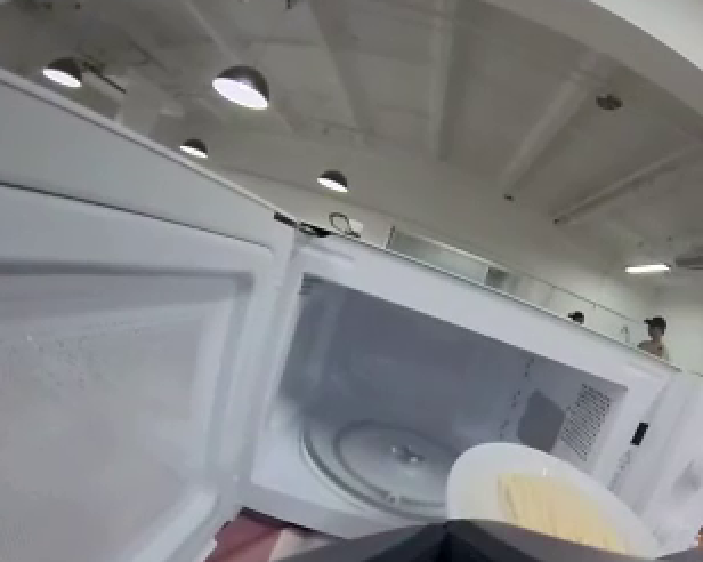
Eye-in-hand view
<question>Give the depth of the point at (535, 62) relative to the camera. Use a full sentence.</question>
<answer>From where the picture was taken, the point at (535, 62) is about 220.4 cm away.</answer>
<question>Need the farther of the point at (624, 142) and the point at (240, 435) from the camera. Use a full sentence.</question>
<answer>Comparing the point at (240, 435) and the point at (624, 142), the more distant object is the point at (624, 142).</answer>
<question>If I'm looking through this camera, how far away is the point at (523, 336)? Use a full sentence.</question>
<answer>In this image, the depth of the point at (523, 336) is roughly 22.3 cm.</answer>
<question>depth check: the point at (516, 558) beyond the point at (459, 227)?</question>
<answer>no</answer>
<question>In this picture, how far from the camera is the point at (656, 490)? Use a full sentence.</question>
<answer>From the viewpoint of this photo, the point at (656, 490) is 17.1 cm away.</answer>
